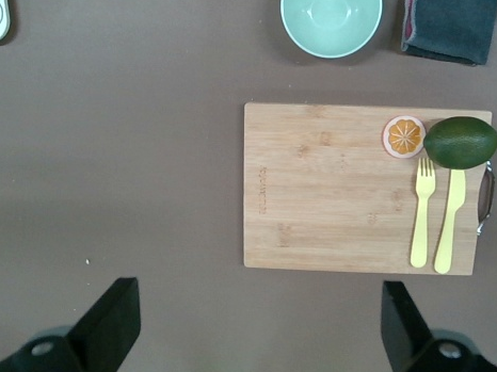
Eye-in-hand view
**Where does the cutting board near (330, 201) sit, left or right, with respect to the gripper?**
Right

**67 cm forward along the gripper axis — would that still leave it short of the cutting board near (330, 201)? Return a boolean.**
False

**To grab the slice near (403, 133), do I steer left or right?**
Right

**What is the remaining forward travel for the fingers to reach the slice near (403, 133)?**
About 0.385 m

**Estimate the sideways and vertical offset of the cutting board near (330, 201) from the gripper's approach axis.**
Right: 0.068 m, down: 0.072 m

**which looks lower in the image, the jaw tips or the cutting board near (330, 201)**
The jaw tips

